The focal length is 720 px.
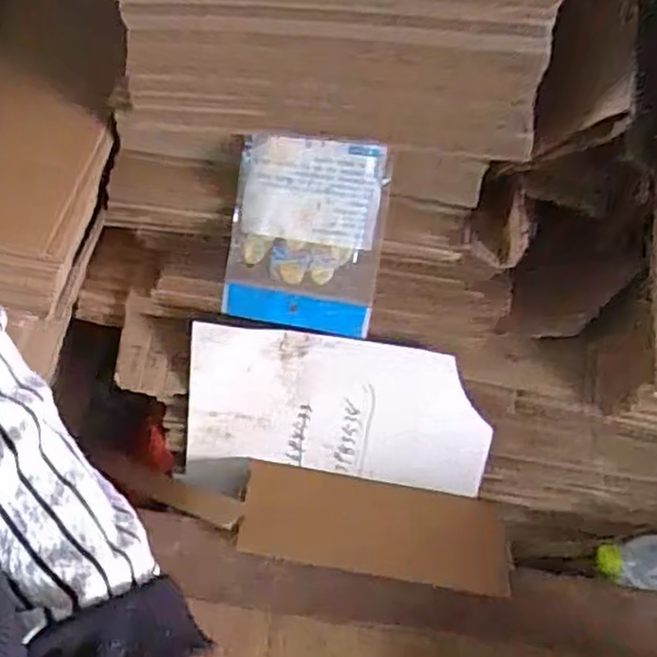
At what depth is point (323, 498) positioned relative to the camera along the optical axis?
2.580 ft

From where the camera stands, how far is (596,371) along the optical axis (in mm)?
728

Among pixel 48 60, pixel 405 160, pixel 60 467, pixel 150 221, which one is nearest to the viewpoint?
pixel 60 467

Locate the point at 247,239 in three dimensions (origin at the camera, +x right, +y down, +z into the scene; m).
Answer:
(-0.077, -0.081, 0.673)

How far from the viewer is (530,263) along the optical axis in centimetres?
71.3

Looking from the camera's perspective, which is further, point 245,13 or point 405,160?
point 405,160

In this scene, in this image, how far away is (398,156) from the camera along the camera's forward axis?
24.59 inches

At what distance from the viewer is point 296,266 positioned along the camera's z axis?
0.67 meters

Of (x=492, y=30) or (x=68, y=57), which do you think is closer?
(x=492, y=30)

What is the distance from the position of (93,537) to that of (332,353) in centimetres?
47.3

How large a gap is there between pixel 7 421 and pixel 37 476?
0.087 ft

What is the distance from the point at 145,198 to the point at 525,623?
1.775ft

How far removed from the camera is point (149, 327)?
0.77 metres

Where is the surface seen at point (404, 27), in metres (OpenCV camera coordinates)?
(0.053, -0.218, 0.562)

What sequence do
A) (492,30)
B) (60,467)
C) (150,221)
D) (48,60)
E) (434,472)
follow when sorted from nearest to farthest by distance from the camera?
(60,467), (492,30), (150,221), (434,472), (48,60)

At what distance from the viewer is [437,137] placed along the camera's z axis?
0.61 meters

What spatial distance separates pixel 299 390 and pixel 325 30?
342 millimetres

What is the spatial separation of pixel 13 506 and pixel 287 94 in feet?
1.44

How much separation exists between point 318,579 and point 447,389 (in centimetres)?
22.8

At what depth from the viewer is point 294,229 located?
2.150 ft

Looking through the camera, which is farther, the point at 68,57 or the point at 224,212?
the point at 68,57

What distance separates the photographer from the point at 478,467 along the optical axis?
2.512ft

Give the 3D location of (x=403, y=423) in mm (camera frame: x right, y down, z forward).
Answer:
(76, 100, 756)
